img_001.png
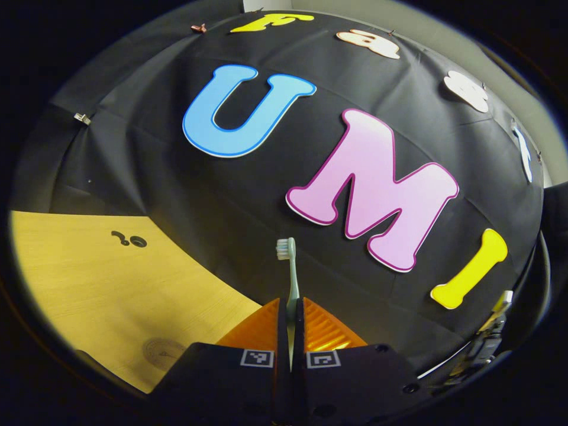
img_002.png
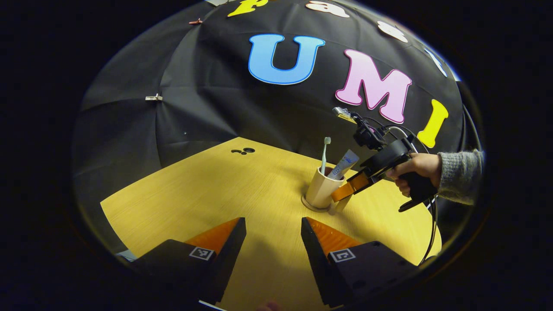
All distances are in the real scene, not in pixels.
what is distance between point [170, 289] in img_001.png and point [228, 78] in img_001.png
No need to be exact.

64 centimeters

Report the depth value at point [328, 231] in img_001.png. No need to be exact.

40 centimeters

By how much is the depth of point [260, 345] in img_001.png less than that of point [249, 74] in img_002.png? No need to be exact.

44 centimeters

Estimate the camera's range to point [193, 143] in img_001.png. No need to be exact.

43 centimeters

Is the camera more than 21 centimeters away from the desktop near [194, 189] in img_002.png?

Yep

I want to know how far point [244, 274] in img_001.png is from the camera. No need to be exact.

49 centimeters

